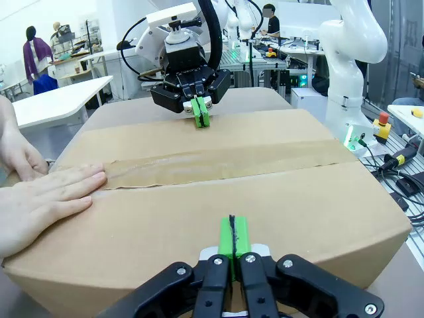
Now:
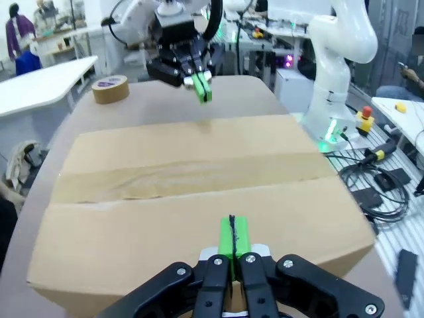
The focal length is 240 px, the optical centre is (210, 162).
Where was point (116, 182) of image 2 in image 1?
[115, 172]
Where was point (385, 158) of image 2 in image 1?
[406, 163]
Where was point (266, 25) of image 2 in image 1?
[279, 44]
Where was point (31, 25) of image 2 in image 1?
[48, 49]
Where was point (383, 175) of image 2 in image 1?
[405, 179]
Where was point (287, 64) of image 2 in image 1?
[302, 84]
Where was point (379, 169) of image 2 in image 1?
[401, 174]
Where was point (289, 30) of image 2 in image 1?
[301, 48]
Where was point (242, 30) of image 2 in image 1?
[255, 50]
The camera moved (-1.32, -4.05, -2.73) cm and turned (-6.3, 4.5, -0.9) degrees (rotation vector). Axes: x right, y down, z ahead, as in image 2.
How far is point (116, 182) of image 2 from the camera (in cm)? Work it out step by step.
Same point in image 1: (115, 172)
Lens distortion: too large to triangulate
Estimated depth: about 26.0 cm
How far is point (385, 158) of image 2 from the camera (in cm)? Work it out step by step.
Same point in image 1: (406, 163)
Lens distortion: too large to triangulate
Estimated depth: about 67.1 cm
